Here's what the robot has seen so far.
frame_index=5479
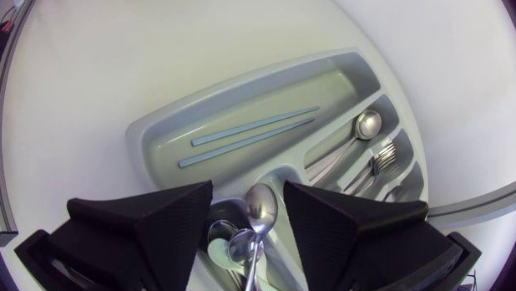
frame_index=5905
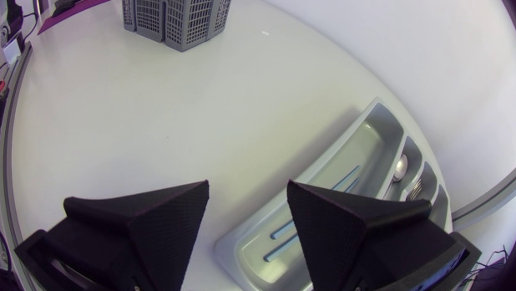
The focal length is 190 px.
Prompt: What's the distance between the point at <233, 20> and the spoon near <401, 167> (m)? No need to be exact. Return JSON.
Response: {"estimate_m": 0.52}

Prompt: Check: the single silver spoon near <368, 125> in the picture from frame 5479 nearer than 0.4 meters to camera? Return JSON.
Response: {"estimate": true}

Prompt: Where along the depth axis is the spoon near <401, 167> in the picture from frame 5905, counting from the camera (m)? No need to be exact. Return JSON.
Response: {"estimate_m": 0.27}

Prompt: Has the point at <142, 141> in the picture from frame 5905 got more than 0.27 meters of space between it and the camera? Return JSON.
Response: {"estimate": false}

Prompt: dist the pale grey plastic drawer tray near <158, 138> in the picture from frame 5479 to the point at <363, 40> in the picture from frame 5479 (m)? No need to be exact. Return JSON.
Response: {"estimate_m": 0.56}

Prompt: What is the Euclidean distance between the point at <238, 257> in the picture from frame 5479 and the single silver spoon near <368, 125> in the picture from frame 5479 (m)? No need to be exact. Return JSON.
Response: {"estimate_m": 0.26}

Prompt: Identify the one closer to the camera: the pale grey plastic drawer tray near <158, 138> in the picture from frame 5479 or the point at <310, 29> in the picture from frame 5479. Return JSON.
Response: {"estimate": "pale grey plastic drawer tray near <158, 138> in the picture from frame 5479"}

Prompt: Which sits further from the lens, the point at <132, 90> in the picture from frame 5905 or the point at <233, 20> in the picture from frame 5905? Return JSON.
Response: {"estimate": "point at <233, 20> in the picture from frame 5905"}

